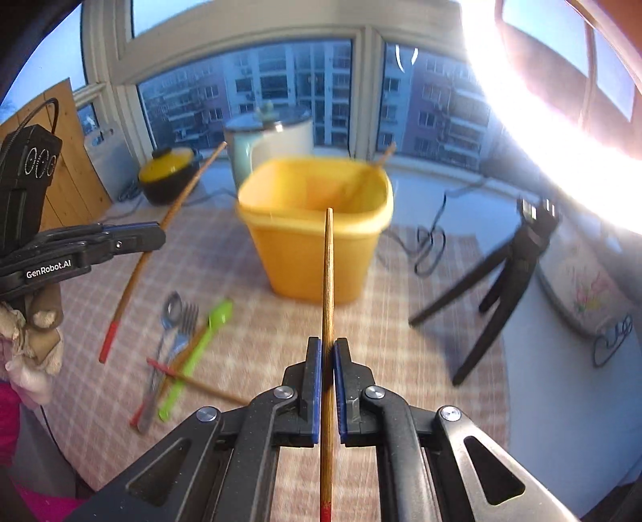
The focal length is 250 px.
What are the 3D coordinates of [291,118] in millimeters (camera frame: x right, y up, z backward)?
(-55, 275, -356)

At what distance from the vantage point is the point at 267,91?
45.4cm

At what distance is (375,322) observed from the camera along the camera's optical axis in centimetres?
29.0

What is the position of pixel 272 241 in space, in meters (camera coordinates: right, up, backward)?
(-0.046, 0.034, -0.221)

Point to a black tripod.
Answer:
[502,281]

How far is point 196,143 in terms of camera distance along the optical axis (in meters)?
0.585

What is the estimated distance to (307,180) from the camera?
27.5cm

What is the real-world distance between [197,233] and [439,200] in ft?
1.585

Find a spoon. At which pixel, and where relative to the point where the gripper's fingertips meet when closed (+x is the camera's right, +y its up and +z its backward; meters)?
(171,309), offset (-0.211, -0.005, -0.163)

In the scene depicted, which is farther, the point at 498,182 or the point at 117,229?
the point at 498,182

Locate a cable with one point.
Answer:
(429, 245)

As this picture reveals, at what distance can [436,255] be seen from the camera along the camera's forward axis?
1.170 ft

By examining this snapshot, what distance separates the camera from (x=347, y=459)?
19.3 centimetres

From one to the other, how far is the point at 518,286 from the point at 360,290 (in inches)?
7.04

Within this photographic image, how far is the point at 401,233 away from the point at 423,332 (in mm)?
176

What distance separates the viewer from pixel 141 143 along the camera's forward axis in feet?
1.742

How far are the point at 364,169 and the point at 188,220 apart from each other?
13.69 inches

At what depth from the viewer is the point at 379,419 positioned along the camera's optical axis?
0.070m

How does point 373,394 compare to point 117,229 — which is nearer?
point 373,394

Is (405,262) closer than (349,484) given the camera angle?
No
